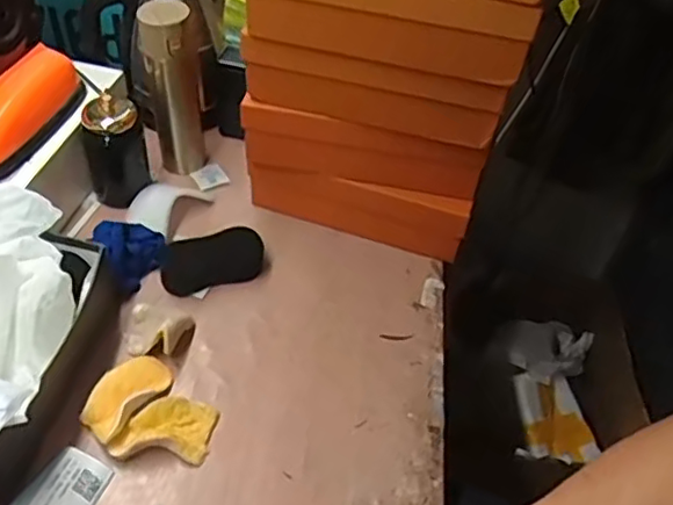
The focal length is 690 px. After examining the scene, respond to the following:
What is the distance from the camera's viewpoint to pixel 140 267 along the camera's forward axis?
827mm

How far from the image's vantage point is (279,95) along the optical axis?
77.4 cm

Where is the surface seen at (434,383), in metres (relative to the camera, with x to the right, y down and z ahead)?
(0.107, 0.144, 0.770)

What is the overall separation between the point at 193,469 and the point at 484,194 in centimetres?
67.0

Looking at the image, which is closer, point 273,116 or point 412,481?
point 412,481

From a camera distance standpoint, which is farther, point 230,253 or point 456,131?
point 230,253

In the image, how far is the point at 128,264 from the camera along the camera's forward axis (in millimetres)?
817

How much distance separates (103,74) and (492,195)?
63.0 cm

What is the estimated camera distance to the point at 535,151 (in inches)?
42.65

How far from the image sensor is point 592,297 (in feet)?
3.818

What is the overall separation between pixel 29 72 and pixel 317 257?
1.380ft

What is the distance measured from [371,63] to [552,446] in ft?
2.391

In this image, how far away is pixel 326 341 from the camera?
0.809 m

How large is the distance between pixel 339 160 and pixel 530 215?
45.2cm

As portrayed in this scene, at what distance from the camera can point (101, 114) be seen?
0.826 meters

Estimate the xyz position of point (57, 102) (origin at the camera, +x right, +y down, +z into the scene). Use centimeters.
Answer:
(-35.0, -18.8, 84.2)

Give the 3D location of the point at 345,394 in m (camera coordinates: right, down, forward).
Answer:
(0.009, 0.155, 0.765)

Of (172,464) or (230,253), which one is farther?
(230,253)

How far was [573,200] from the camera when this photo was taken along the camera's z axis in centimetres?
112.1

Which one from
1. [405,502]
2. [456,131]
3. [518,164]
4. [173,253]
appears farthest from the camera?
[518,164]

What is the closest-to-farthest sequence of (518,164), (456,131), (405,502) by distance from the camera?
(405,502) → (456,131) → (518,164)

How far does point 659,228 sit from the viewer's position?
1051mm

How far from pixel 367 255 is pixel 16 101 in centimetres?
46.9
